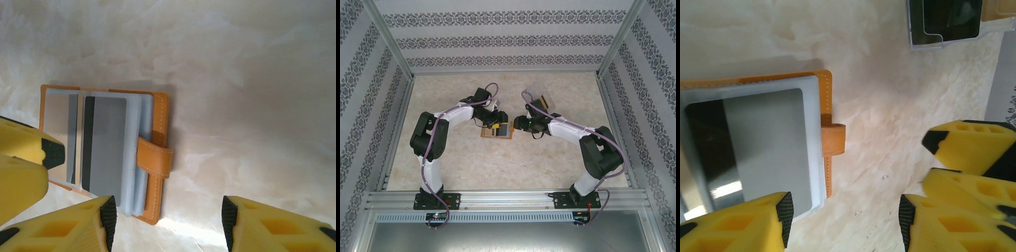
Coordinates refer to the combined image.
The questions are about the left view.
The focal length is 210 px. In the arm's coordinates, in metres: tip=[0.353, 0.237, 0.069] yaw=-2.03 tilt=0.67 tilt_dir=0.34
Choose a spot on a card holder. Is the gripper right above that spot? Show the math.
Card holder: pixel (160, 118)
Going straight down, the gripper lands at: (210, 178)
Gap right in the image ≈ -0.034 m
Gap up in the image ≈ 0.041 m
Image right, in the arm's axes = (cos(yaw), sin(yaw)) = (cos(-2.03), sin(-2.03)) = (-0.443, -0.896)
Image up, in the arm's axes = (-sin(yaw), cos(yaw)) = (0.896, -0.443)
Move = gap right × image right + gap up × image up = -0.034 × (-0.443, -0.896) + 0.041 × (0.896, -0.443) = (0.052, 0.012) m
New position = tip + move = (0.353, 0.237) + (0.052, 0.012) = (0.405, 0.249) m
Distance to move = √(0.052² + 0.012²) = 0.053 m
Lined up (within 0.02 m)? 0.053 ≥ 0.02, so no
